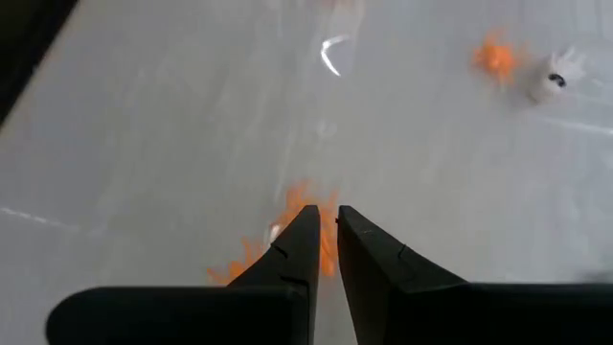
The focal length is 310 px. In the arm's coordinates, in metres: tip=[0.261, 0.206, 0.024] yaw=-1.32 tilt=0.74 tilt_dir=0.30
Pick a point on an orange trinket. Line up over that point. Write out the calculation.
Orange trinket: at (328, 238)
Spot straight below the gripper: (330, 238)
Gap right in the picture ≈ -0.001 m
Gap up in the picture ≈ 0.000 m
Picture right, in the arm's axes = (cos(yaw), sin(yaw)) = (cos(-1.32), sin(-1.32)) = (0.248, -0.969)
Picture up, in the arm's axes = (-sin(yaw), cos(yaw)) = (0.969, 0.248)
Move = gap right × picture right + gap up × picture up = -0.001 × (0.248, -0.969) + 0.000 × (0.969, 0.248) = (0.000, 0.001) m
Target = tip + move = (0.261, 0.206) + (0.000, 0.001) = (0.261, 0.207) m
Distance to move = √(0.000² + 0.001²) = 0.001 m
Lined up before the move (within 0.02 m)? 0.001 < 0.02, so yes
